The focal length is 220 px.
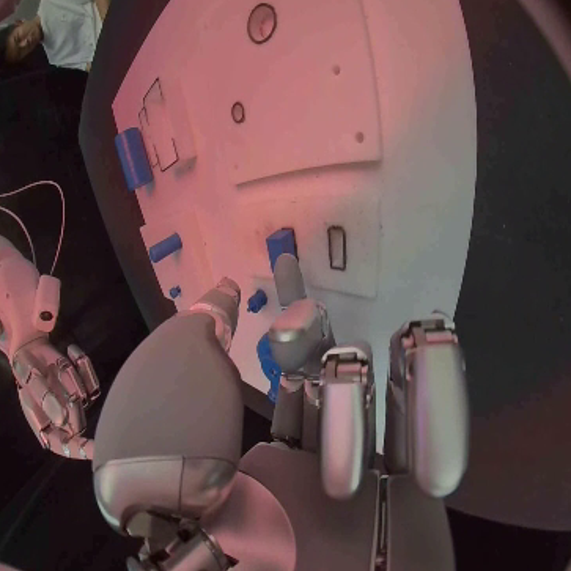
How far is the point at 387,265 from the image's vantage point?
13.0cm

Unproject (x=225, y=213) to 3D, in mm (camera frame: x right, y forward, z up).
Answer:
(-54, 189, 54)

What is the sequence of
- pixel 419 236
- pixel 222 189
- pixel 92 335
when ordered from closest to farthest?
pixel 419 236 → pixel 222 189 → pixel 92 335

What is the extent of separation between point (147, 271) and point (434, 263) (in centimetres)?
45.1

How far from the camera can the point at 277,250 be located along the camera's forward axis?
0.468 feet

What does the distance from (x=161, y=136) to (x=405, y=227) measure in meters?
0.215

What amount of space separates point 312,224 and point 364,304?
59mm

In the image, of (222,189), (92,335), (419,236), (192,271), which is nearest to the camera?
(419,236)

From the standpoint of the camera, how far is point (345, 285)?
0.146 metres

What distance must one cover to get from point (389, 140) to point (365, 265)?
0.203 feet

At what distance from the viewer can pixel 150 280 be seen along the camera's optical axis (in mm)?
385

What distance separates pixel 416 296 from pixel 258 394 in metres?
0.241

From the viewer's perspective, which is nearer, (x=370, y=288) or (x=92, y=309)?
(x=370, y=288)

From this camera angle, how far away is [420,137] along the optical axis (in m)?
0.093

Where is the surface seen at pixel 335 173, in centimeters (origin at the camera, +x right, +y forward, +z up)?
(3.1, 12.6, 5.6)

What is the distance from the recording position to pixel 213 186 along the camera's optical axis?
0.185m

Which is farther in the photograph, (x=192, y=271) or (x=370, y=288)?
(x=192, y=271)

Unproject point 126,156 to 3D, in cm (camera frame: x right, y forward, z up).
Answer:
(-18.3, 19.7, 13.1)

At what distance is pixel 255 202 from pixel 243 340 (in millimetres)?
148

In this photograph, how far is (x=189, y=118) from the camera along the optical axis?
16.7 centimetres

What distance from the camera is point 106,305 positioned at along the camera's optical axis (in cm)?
87.8

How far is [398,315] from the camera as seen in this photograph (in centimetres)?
13.7

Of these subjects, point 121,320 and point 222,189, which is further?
point 121,320
